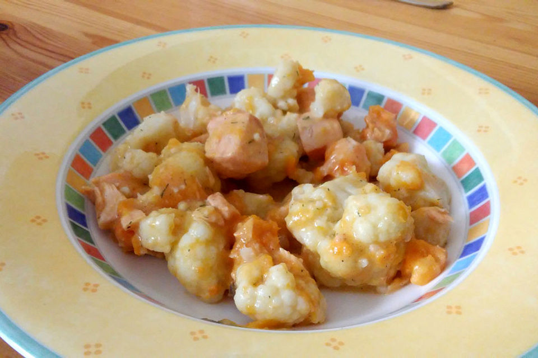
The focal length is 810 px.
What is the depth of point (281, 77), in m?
0.360
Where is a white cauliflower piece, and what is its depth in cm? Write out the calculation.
Pixel: (349, 231)
Edge pixels: (290, 205), (402, 255)
Size in the image = √((402 − 290)² + (255 − 205)²) = 123 px
Real size ≈ 4.6 cm
Depth = focal length × real size ÷ size in the image = 810 × 4.6 ÷ 123 = 30.3 cm
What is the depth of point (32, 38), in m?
0.441
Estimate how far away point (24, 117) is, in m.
0.341
